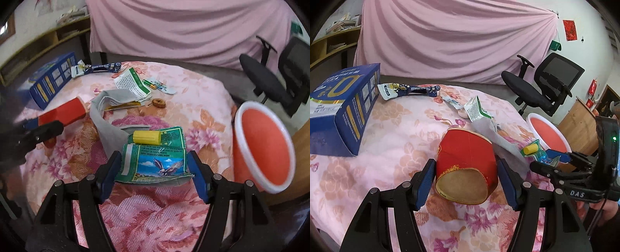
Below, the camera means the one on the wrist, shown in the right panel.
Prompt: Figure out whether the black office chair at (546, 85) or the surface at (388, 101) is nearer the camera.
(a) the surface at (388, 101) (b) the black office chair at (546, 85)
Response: a

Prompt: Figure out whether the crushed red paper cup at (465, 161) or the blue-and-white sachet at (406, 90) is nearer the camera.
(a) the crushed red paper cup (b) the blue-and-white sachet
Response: a

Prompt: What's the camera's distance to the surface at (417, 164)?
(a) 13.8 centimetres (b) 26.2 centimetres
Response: a

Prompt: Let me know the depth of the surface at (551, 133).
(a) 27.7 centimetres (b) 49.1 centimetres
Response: b

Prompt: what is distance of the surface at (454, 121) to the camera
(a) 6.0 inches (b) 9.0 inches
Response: b

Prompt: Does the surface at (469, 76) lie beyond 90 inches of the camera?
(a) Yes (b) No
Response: b

